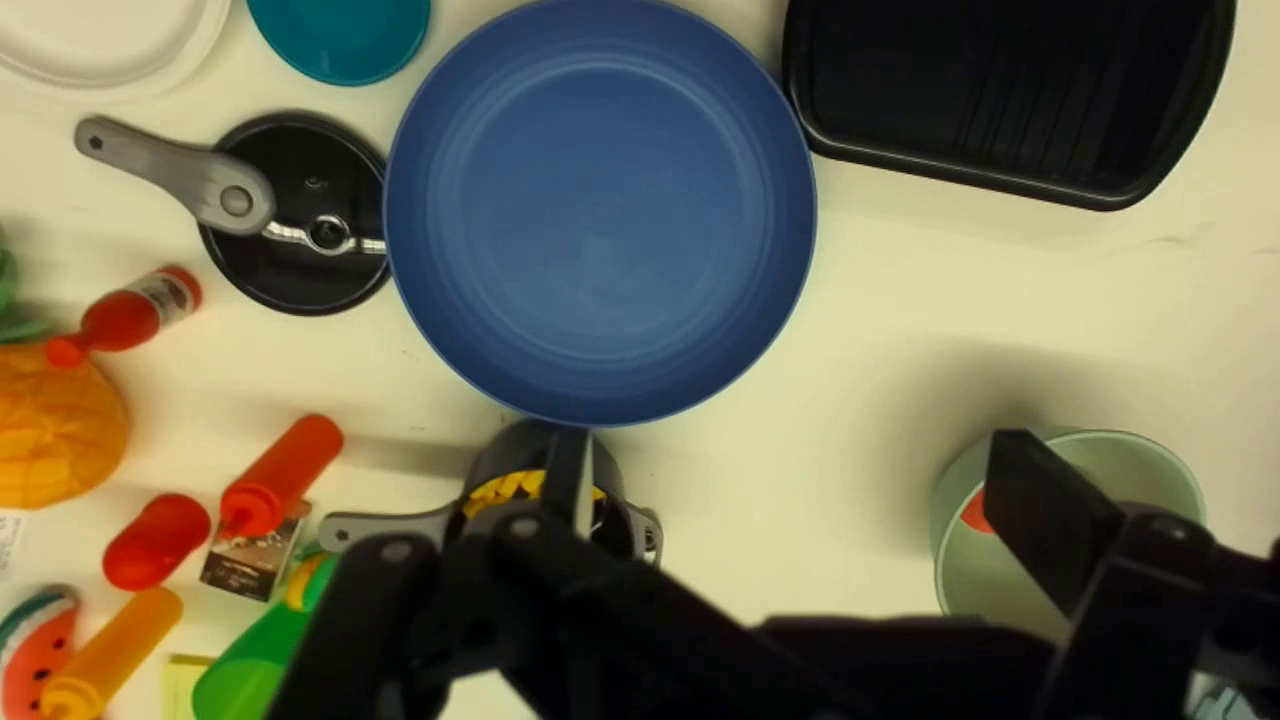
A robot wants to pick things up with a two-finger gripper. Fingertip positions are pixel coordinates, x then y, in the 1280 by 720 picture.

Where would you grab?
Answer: [[78, 298], [165, 353]]

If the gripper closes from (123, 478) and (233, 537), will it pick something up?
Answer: No

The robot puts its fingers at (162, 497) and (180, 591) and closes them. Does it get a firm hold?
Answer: Yes

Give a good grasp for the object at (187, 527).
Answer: [[137, 506], [172, 582]]

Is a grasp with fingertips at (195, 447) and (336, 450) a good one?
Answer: No

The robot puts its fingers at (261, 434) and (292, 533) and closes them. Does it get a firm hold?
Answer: Yes

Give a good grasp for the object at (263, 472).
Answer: [[260, 445], [287, 523]]

